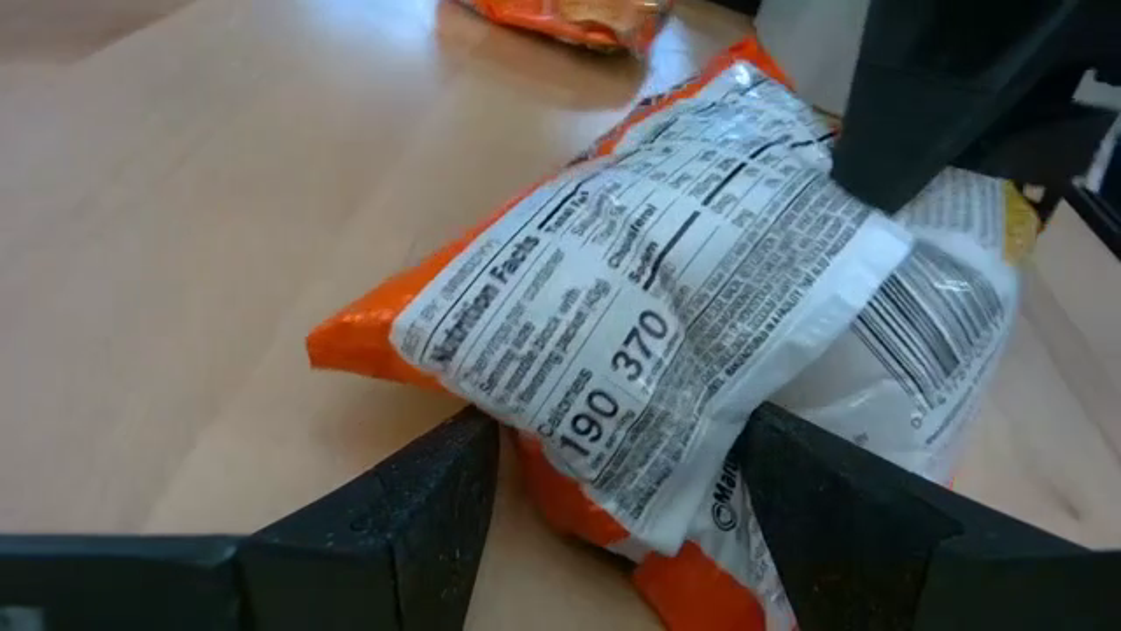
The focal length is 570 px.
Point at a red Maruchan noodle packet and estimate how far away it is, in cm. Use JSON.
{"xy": [683, 288], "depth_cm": 9.3}
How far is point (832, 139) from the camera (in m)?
0.117
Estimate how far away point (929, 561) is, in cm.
5.8
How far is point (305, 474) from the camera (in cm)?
10.2
